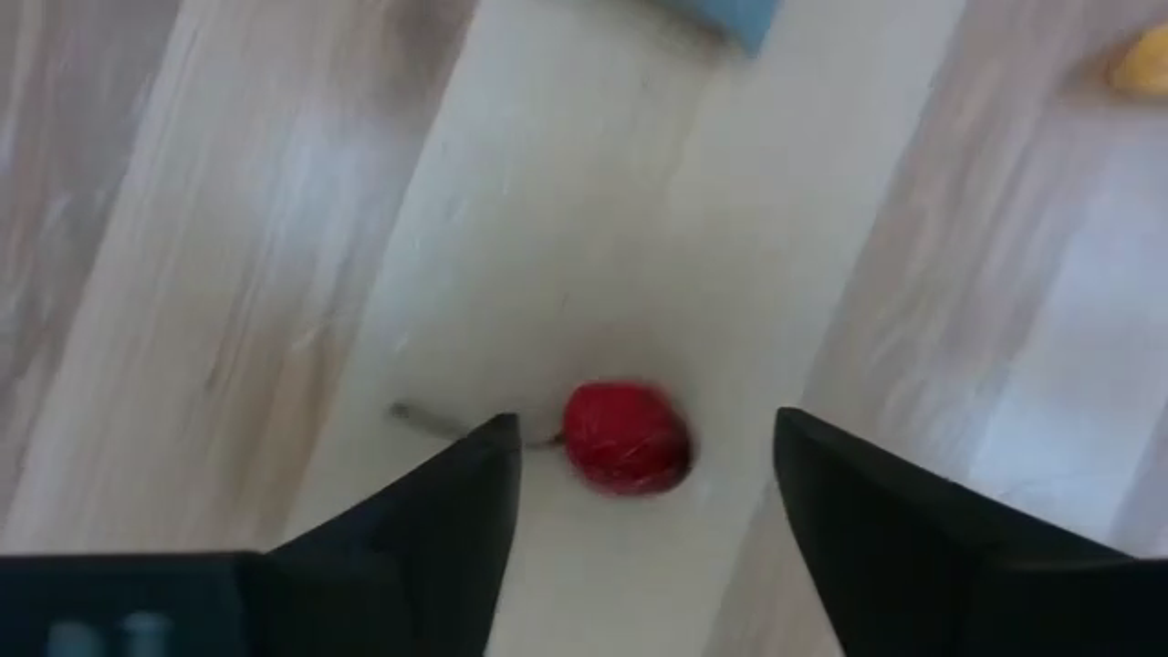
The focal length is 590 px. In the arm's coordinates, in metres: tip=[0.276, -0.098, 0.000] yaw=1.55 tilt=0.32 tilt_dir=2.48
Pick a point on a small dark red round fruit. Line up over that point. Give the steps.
Small dark red round fruit: at (626, 435)
Where the gripper would land: (644, 437)
Offset right in the picture: about -0.005 m
Offset up in the picture: about 0.002 m
Picture right, in the arm's axes = (cos(yaw), sin(yaw)) = (cos(1.55), sin(1.55)) = (0.021, 1.000)
Picture up, in the arm's axes = (-sin(yaw), cos(yaw)) = (-1.000, 0.021)
Move = offset right * picture right + offset up * picture up = -0.005 * (0.021, 1.000) + 0.002 * (-1.000, 0.021) = (-0.002, -0.005) m
New position = tip + move = (0.276, -0.098) + (-0.002, -0.005) = (0.274, -0.103) m
Length of the move = sqrt((-0.002)^2 + (-0.005)^2) = 0.005 m
Lined up before the move (within 0.02 m)? 0.005 < 0.02, so yes
